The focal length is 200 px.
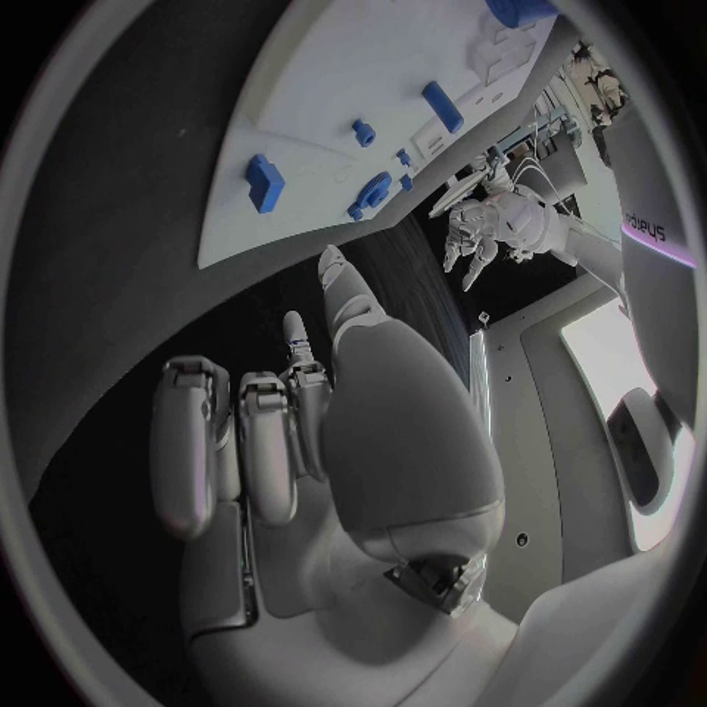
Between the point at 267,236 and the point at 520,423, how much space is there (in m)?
2.160

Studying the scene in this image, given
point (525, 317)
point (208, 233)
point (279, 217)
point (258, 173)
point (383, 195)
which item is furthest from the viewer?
point (525, 317)

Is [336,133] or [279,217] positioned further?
[279,217]

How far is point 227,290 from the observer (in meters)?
0.230

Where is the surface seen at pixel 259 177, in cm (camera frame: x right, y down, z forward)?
(-5.1, -8.2, 9.3)

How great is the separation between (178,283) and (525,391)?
8.088 feet

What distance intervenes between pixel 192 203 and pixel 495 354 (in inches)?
119.44

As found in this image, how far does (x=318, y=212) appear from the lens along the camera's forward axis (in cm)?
23.1

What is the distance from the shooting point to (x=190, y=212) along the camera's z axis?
0.310 feet

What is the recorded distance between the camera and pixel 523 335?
2053mm

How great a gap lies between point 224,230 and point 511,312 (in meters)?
3.607

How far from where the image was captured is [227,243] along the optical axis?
14.7cm

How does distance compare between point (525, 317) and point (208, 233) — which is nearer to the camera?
point (208, 233)

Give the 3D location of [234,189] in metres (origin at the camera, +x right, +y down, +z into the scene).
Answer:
(-0.075, -0.088, 0.104)

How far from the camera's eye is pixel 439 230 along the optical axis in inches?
98.81

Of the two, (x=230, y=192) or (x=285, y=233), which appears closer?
(x=230, y=192)

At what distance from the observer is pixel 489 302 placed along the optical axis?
2.597m

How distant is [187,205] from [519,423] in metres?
2.223

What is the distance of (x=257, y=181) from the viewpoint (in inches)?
3.72

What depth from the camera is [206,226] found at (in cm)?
11.2

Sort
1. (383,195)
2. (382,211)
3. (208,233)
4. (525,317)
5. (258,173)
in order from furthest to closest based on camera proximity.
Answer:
(525,317) > (382,211) > (383,195) > (208,233) > (258,173)

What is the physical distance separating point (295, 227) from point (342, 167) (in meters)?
0.083

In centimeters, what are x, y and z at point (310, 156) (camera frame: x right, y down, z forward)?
(-3.0, -12.3, 12.6)
